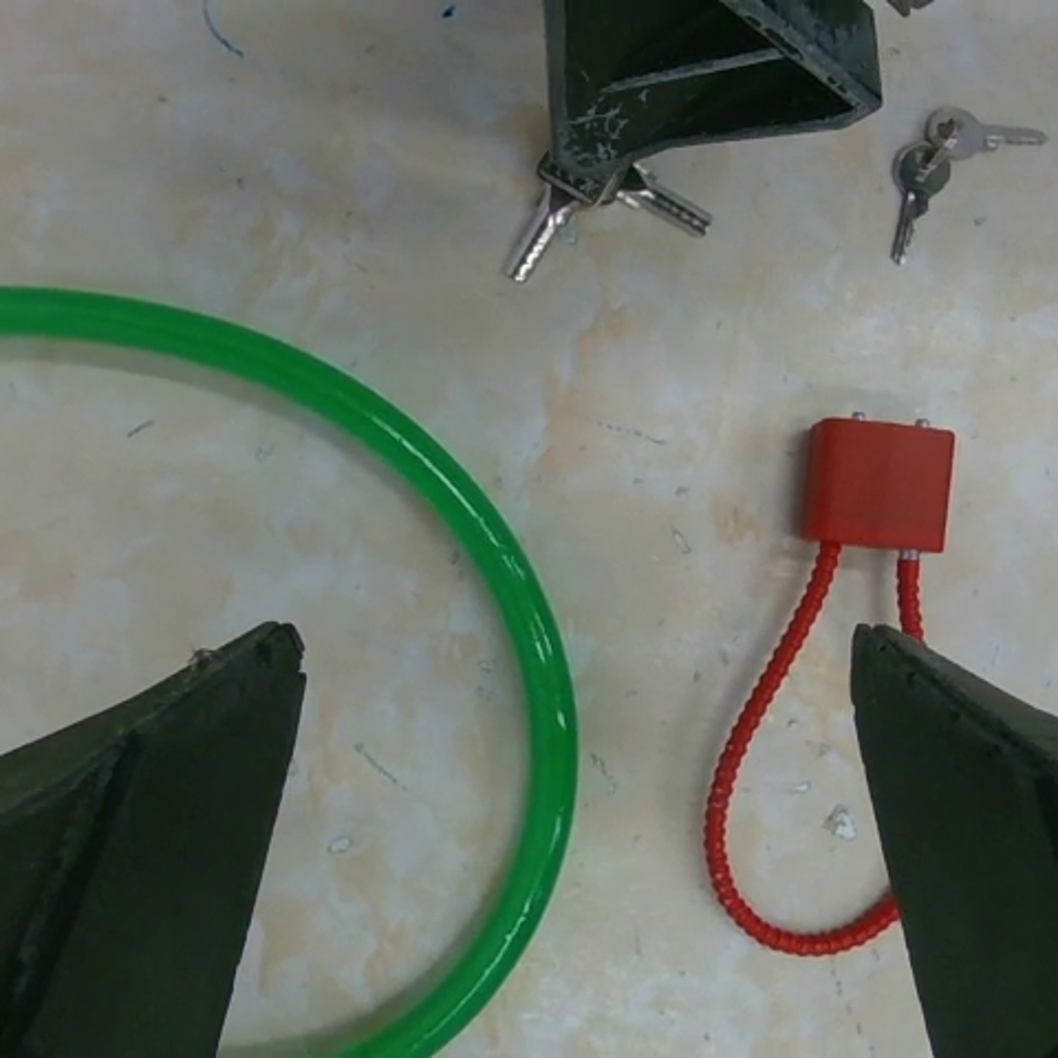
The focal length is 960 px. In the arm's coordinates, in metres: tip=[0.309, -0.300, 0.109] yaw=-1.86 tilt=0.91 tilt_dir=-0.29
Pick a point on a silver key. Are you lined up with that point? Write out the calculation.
Silver key: at (975, 137)
Going straight down, the gripper lands at: (575, 619)
Offset right in the image ≈ 0.107 m
Offset up in the image ≈ 0.127 m
Image right, in the arm's axes = (cos(yaw), sin(yaw)) = (cos(-1.86), sin(-1.86)) = (-0.285, -0.958)
Image up, in the arm's axes = (-sin(yaw), cos(yaw)) = (0.958, -0.285)
Move = offset right · image right + offset up · image up = 0.107 · (-0.285, -0.958) + 0.127 · (0.958, -0.285) = (0.091, -0.139) m
Goal = tip + move = (0.309, -0.300) + (0.091, -0.139) = (0.400, -0.439) m
Length of the move = √(0.091² + (-0.139)²) = 0.166 m
Lined up (within 0.02 m)? 0.166 ≥ 0.02, so no
